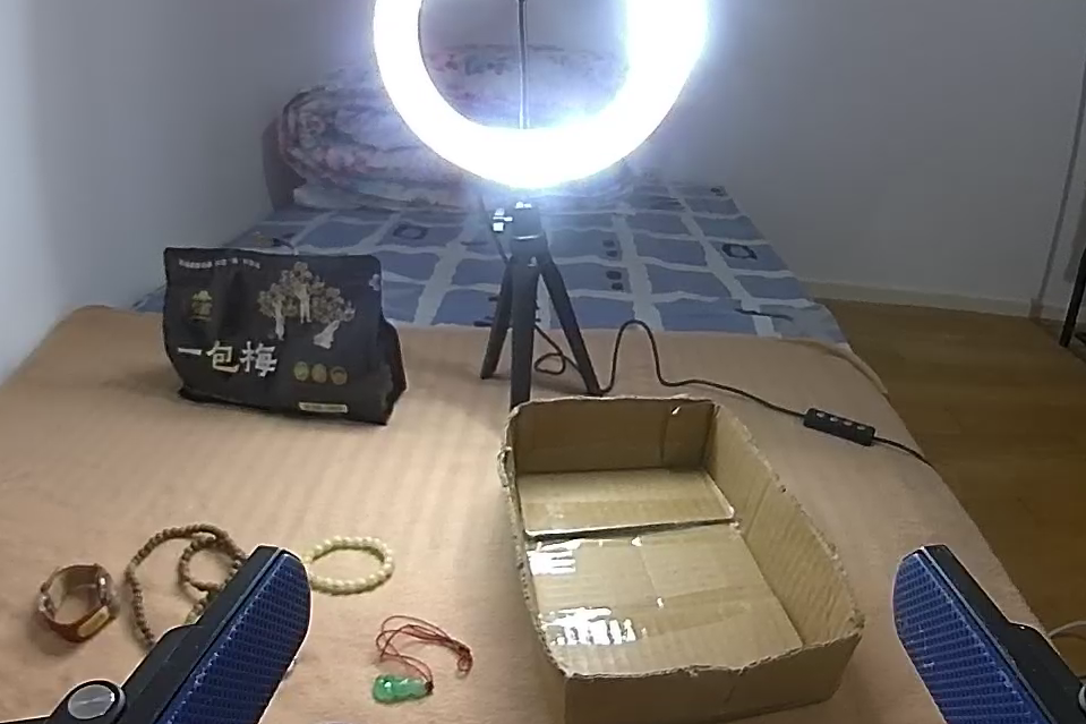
Query: In screen terms, is the black printed bag at pixel [261, 329] up or down from the cardboard box at pixel [687, 595]?
Result: Up.
Query: To put the cardboard box at pixel [687, 595] where the black printed bag at pixel [261, 329] is, should it go right or left in the photo?
Result: Left.
Query: Is the cardboard box at pixel [687, 595] too wide to fit between gripper fingers that open to 30 cm?
Result: Nope.
